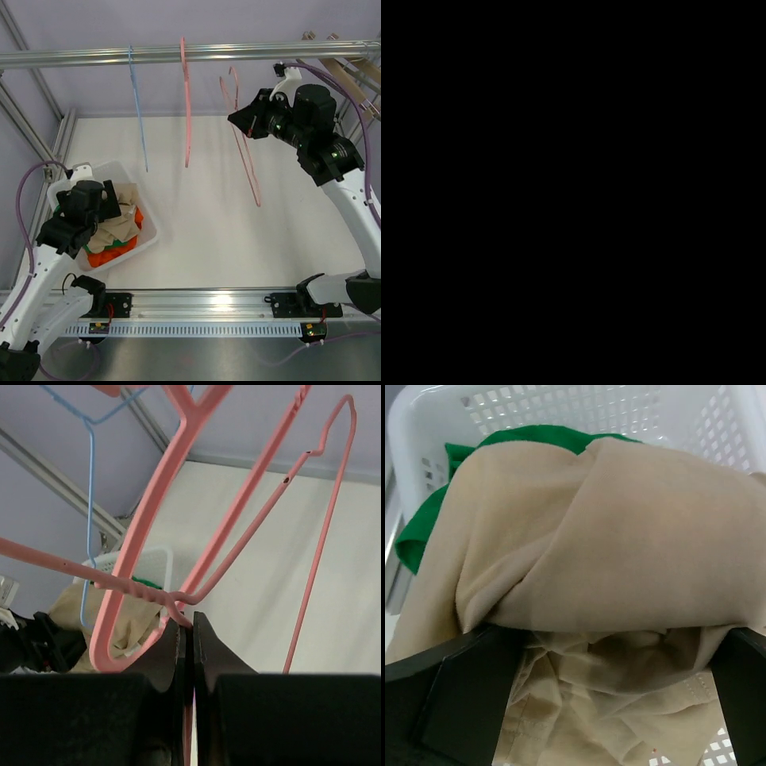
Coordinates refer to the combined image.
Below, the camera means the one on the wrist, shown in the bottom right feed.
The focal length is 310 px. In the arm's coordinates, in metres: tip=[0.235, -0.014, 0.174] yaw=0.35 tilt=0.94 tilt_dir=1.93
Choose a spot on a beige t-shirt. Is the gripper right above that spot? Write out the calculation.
Beige t-shirt: pixel (648, 545)
Where the gripper would land: (613, 618)
Gap right in the image ≈ 0.012 m
Gap up in the image ≈ 0.027 m
Image right, in the arm's axes = (cos(yaw), sin(yaw)) = (cos(0.35), sin(0.35)) = (0.939, 0.343)
Image up, in the arm's axes = (-sin(yaw), cos(yaw)) = (-0.343, 0.939)
Move = gap right × image right + gap up × image up = 0.012 × (0.939, 0.343) + 0.027 × (-0.343, 0.939) = (0.002, 0.029) m
Target = tip + move = (0.235, -0.014) + (0.002, 0.029) = (0.237, 0.015) m
Distance to move = √(0.002² + 0.029²) = 0.029 m
Lined up (within 0.02 m)? 0.029 ≥ 0.02, so no
